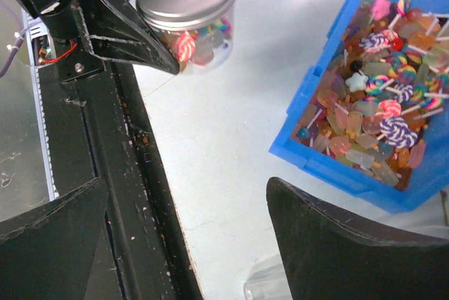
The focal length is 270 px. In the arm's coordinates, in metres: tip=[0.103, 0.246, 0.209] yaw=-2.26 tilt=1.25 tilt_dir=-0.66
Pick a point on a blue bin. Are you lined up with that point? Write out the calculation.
Blue bin: at (429, 180)
Where the gripper would land, going straight down: (204, 222)
Gap right in the picture ~ 0.217 m
Gap up in the picture ~ 0.025 m
Picture right, in the arm's axes = (cos(yaw), sin(yaw)) = (cos(-2.26), sin(-2.26)) = (-0.636, -0.772)
Picture up, in the arm's axes = (-sin(yaw), cos(yaw)) = (0.772, -0.636)
Move = gap right * picture right + gap up * picture up = 0.217 * (-0.636, -0.772) + 0.025 * (0.772, -0.636) = (-0.119, -0.183) m
Goal = tip + move = (0.103, 0.246) + (-0.119, -0.183) = (-0.016, 0.063) m
Distance to move = sqrt((-0.119)**2 + (-0.183)**2) = 0.218 m
Lined up (within 0.02 m)? 0.218 >= 0.02, so no
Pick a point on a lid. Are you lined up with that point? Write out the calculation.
Lid: at (170, 15)
Where the gripper would land, going straight down: (204, 222)
Gap right in the picture ~ -0.011 m
Gap up in the picture ~ 0.125 m
Picture right, in the arm's axes = (cos(yaw), sin(yaw)) = (cos(-2.26), sin(-2.26)) = (-0.636, -0.772)
Picture up, in the arm's axes = (-sin(yaw), cos(yaw)) = (0.772, -0.636)
Move = gap right * picture right + gap up * picture up = -0.011 * (-0.636, -0.772) + 0.125 * (0.772, -0.636) = (0.103, -0.071) m
Goal = tip + move = (0.103, 0.246) + (0.103, -0.071) = (0.206, 0.175) m
Distance to move = sqrt(0.103**2 + (-0.071)**2) = 0.125 m
Lined up (within 0.02 m)? 0.125 >= 0.02, so no
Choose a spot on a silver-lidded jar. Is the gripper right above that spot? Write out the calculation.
Silver-lidded jar: at (193, 23)
Where the gripper would land, going straight down: (204, 222)
Gap right in the picture ~ 0.005 m, ignoring height (the point only appears left of the landing spot because of the viewpoint)
Gap up in the picture ~ 0.122 m
Picture right, in the arm's axes = (cos(yaw), sin(yaw)) = (cos(-2.26), sin(-2.26)) = (-0.636, -0.772)
Picture up, in the arm's axes = (-sin(yaw), cos(yaw)) = (0.772, -0.636)
Move = gap right * picture right + gap up * picture up = 0.005 * (-0.636, -0.772) + 0.122 * (0.772, -0.636) = (0.091, -0.081) m
Goal = tip + move = (0.103, 0.246) + (0.091, -0.081) = (0.194, 0.165) m
Distance to move = sqrt(0.091**2 + (-0.081)**2) = 0.122 m
Lined up (within 0.02 m)? 0.122 >= 0.02, so no
